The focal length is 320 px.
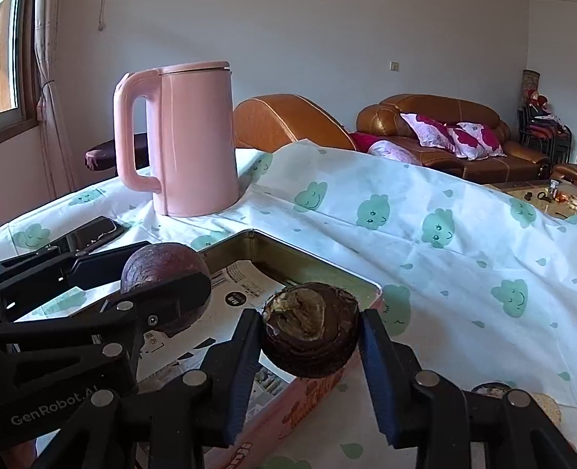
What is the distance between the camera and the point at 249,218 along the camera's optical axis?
0.403 m

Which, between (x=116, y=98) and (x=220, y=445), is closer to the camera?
(x=220, y=445)

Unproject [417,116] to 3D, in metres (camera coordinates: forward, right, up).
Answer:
(2.346, 1.059, 0.987)

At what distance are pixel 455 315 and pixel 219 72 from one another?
1.331ft

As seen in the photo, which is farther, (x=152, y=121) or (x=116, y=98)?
(x=152, y=121)

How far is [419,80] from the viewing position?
8.894ft

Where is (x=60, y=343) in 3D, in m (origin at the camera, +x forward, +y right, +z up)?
(0.088, -0.084, -0.039)

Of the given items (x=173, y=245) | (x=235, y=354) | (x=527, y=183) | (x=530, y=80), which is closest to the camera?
(x=235, y=354)

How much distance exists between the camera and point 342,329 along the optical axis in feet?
0.340

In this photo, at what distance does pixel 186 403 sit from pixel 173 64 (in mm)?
2427

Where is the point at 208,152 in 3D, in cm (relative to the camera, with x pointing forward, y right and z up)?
(41.8, -11.2, 11.3)

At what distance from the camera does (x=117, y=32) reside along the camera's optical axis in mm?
1664

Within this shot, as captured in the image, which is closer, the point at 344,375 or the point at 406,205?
the point at 344,375

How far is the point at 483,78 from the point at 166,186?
397.7 cm

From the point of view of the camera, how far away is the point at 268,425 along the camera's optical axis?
0.143 meters

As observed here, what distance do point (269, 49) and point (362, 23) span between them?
2.969 feet

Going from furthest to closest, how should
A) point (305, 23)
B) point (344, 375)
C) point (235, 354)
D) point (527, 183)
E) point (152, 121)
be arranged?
point (527, 183) > point (305, 23) > point (152, 121) > point (344, 375) > point (235, 354)

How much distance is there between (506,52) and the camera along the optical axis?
2.880 m

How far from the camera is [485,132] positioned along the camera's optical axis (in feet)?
8.416

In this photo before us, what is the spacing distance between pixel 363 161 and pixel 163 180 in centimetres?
29.9

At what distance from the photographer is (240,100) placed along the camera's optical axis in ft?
7.474

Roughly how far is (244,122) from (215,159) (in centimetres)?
126.0

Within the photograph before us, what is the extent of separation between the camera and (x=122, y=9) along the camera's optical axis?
1.595 meters
